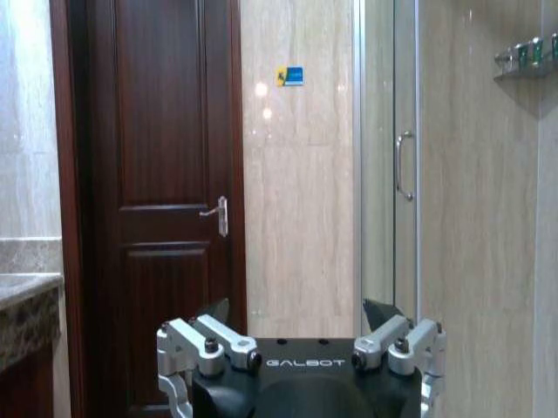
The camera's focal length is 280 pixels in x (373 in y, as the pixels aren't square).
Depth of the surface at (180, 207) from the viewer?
Approximately 4.6 ft

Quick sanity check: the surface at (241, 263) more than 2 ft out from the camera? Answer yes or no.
Yes

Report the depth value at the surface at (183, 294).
Approximately 4.7 ft

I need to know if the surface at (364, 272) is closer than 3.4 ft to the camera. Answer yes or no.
No

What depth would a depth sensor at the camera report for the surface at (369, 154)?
Approximately 4.4 ft

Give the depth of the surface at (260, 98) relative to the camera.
Approximately 4.3 ft

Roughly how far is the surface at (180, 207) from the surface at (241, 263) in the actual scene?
Approximately 1.3 ft

